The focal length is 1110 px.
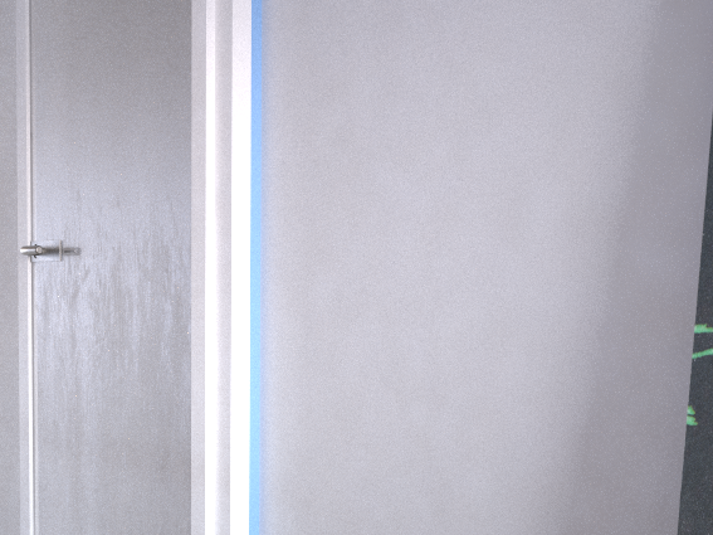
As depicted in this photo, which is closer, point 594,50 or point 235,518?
point 594,50

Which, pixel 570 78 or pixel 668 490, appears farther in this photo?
pixel 570 78

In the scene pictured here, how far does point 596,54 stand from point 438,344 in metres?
0.64

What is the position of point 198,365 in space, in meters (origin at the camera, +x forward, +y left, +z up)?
(2.71, 0.39, -0.24)

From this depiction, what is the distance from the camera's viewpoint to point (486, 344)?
7.10ft

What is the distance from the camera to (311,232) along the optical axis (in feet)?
8.47

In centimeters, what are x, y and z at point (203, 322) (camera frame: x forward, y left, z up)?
(270, 37, -13)

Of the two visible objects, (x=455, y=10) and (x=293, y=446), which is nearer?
(x=455, y=10)

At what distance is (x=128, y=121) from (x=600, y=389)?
1.55 m

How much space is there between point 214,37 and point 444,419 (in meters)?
1.11

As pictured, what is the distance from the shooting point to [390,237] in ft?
7.81

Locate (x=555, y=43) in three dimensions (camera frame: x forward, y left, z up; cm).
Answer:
(206, -36, 40)

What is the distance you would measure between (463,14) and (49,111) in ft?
4.90

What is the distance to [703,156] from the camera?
71.7 inches

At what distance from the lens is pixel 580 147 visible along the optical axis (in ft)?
6.59

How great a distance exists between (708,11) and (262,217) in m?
1.23

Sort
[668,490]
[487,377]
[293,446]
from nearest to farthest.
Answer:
1. [668,490]
2. [487,377]
3. [293,446]

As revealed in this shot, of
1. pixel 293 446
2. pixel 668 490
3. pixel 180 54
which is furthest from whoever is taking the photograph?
pixel 180 54

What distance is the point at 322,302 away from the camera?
2547 millimetres

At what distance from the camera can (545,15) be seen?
2077mm

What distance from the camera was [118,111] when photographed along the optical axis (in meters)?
2.99

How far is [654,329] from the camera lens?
188cm

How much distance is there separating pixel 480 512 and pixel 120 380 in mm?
1214
